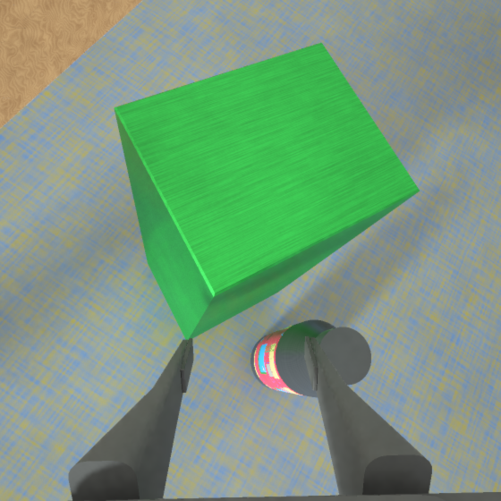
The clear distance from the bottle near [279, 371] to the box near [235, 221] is 28 mm.
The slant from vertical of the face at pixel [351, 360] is 90 degrees.
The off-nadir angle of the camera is 20 degrees.
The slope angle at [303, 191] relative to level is 0 degrees.
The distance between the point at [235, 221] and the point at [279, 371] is 147 mm.
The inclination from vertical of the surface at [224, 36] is 90 degrees.
